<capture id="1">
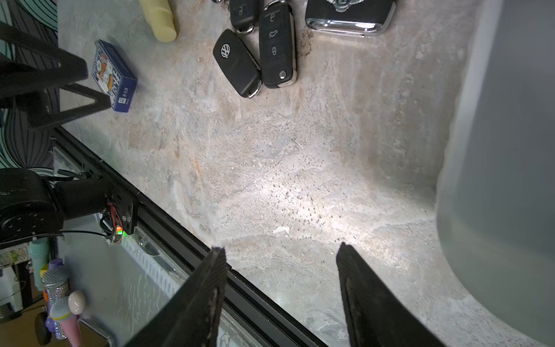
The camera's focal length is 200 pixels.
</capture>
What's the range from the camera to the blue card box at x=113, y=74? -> Approx. 308 mm
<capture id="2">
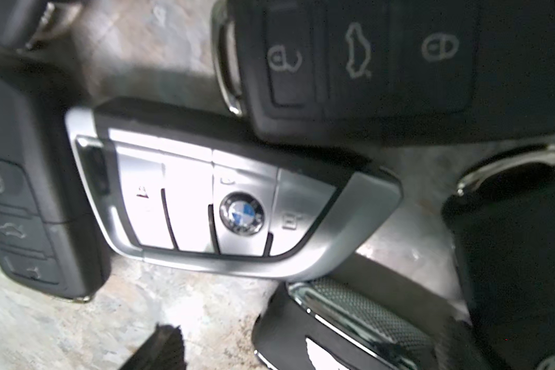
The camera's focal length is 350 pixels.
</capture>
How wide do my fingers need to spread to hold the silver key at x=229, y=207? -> Approx. 37 mm
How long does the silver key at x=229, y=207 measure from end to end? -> Approx. 74 mm
